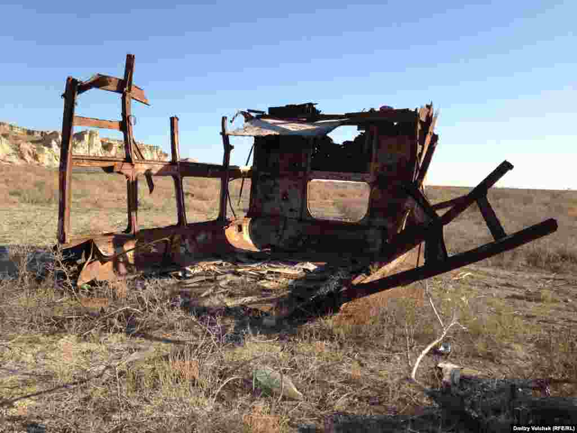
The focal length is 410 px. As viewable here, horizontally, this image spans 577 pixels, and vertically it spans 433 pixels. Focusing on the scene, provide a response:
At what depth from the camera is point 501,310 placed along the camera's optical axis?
664 centimetres

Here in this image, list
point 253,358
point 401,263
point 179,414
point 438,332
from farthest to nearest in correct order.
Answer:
point 401,263
point 438,332
point 253,358
point 179,414

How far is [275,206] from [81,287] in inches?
174

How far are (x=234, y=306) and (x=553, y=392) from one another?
3.51m

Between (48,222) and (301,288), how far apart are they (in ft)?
34.5

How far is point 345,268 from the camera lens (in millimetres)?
6738

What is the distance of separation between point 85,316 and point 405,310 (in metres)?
4.17

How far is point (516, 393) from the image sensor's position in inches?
142

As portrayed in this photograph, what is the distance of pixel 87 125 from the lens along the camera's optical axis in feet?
18.5

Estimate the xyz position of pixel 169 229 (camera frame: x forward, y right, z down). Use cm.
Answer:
(682, -197, 22)

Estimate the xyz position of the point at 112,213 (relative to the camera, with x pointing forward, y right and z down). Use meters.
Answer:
(16.33, -6.95, -0.10)

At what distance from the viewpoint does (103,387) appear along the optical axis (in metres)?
3.43

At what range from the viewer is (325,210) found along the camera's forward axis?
2589 centimetres

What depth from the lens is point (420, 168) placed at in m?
7.60

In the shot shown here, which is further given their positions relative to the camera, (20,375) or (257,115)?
(257,115)

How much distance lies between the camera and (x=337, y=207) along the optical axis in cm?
2784

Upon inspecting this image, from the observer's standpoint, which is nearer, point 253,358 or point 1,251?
point 253,358

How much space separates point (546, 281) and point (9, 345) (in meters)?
9.70

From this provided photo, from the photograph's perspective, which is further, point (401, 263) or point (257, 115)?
point (257, 115)

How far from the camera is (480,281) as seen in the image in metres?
8.84

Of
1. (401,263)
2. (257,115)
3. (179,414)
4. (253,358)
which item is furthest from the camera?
(257,115)

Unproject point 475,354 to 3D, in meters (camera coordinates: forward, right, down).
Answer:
(4.82, 2.18, 1.61)

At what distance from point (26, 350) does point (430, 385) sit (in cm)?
414
